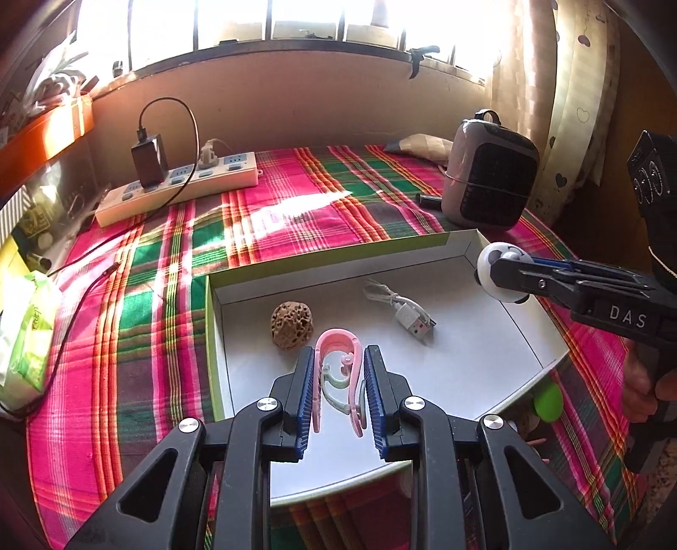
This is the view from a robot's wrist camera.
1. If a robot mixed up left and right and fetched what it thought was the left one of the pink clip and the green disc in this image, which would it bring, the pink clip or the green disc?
the green disc
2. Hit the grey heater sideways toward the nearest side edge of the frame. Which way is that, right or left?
right
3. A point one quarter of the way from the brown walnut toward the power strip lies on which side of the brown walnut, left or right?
left
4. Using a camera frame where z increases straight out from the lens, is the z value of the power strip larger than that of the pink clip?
yes
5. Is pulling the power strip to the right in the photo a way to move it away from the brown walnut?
no
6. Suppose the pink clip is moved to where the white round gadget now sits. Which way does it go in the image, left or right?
right
